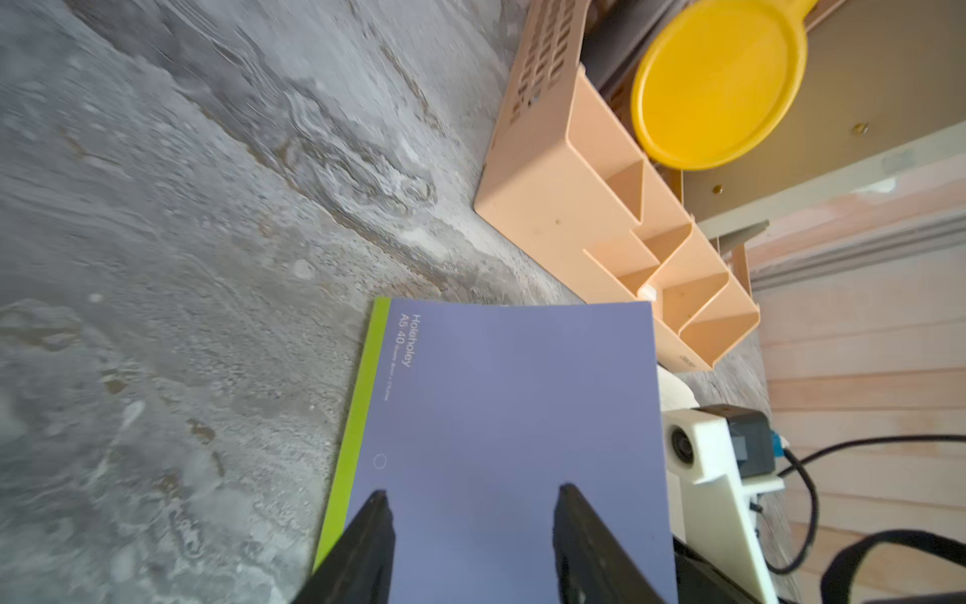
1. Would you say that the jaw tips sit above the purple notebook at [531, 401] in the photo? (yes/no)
No.
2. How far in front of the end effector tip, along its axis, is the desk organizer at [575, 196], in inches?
Estimated 6.5 in.
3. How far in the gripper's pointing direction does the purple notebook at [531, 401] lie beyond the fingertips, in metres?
0.065 m.
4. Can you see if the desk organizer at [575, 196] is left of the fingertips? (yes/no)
No.
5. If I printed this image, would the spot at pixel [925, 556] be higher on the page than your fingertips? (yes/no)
No.
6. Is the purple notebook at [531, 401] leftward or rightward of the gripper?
Pretty sure it's right.
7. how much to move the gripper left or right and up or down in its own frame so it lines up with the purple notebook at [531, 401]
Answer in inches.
Move 1.1 in to the right and 0.9 in down.
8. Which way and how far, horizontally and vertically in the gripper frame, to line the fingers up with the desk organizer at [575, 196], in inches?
Aligning the claw with the desk organizer at [575, 196] in the tool frame takes 2.6 in to the right and 2.0 in up.
